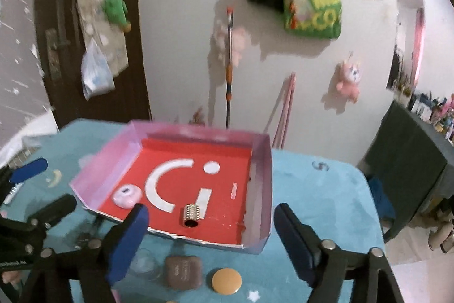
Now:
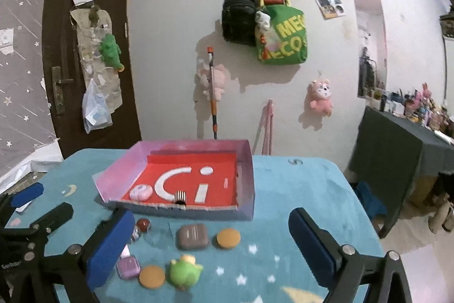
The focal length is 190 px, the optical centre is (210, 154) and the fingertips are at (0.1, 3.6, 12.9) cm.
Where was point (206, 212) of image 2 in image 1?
[203, 244]
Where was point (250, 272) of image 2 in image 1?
out of view
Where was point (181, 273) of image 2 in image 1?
out of view
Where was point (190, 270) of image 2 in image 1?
out of view
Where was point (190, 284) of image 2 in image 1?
out of view
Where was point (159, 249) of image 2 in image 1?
[143, 280]
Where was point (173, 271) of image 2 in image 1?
out of view
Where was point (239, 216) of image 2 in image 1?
[244, 250]
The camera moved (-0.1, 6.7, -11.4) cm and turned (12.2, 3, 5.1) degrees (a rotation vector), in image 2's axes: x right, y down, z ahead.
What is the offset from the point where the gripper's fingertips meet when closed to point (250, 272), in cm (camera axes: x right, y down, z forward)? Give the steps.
Same point in image 1: out of view, so can't triangulate
Estimated depth ≈ 23.1 cm
Right of the camera ≈ 5.7 cm
Down from the camera ≈ 16.9 cm
From the fingertips = (right, down, depth) - fingertips = (5.7, 16.9, 23.1) - (0.1, 3.6, 12.9) = (5.6, 13.3, 10.2) cm
Between the fingers? no
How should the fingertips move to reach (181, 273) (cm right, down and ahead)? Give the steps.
Same point in image 1: out of view, so can't triangulate
Estimated depth ≈ 21.0 cm
Right of the camera ≈ -3.9 cm
Down from the camera ≈ 15.4 cm
From the fingertips = (right, down, depth) - fingertips = (-3.9, 15.4, 21.0) - (0.1, 3.6, 12.9) = (-4.0, 11.8, 8.1) cm
Between the fingers? no
